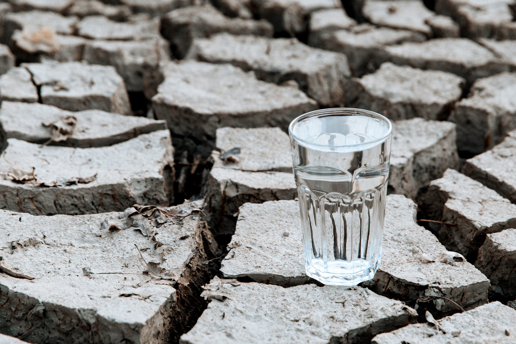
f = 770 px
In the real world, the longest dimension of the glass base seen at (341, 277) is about 5.5 cm.
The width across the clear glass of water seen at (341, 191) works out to 6.8 cm.
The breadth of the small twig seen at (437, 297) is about 0.2 cm.
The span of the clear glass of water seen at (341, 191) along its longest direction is 13.5 cm.
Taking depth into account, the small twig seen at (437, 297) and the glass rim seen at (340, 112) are 16.5 cm apart.
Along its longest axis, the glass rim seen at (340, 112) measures 7.9 cm.
